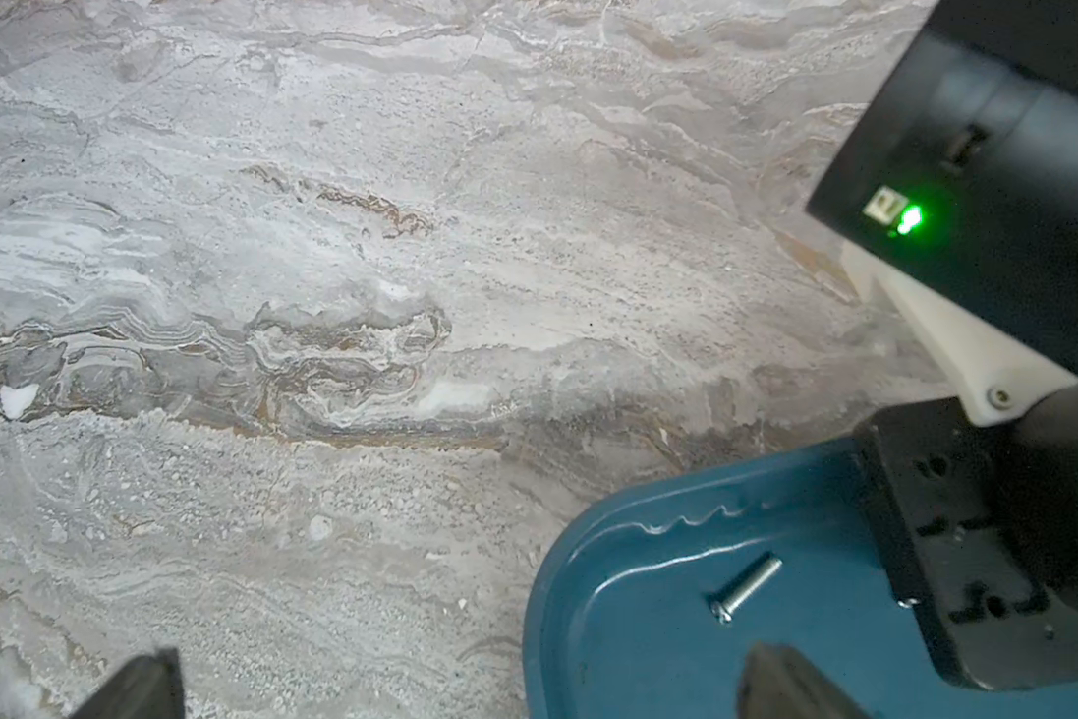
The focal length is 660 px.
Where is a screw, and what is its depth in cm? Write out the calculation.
Position in the image: (736, 593)
Opposite edges: (714, 616), (772, 555)
Size in the image = √((772 - 714)² + (616 - 555)²) = 84 px
Actual size ≈ 3.3 cm
Distance = focal length × actual size / size in the image = 660 × 3.3 / 84 = 25.9 cm
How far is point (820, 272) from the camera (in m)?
0.314
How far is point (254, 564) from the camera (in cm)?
28.8
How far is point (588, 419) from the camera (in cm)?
29.7
